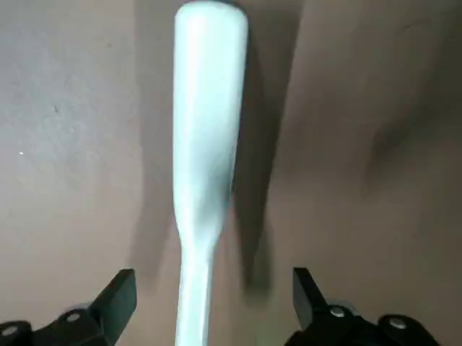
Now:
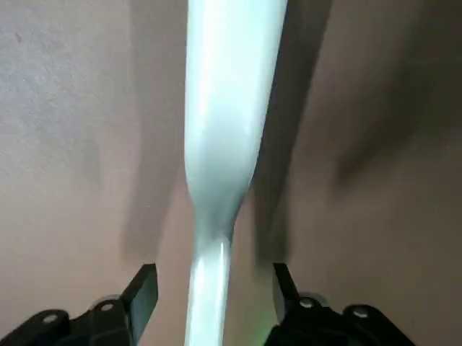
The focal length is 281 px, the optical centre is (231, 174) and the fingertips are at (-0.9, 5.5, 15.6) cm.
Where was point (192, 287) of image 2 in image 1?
[179, 305]
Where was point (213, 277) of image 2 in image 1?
[197, 288]
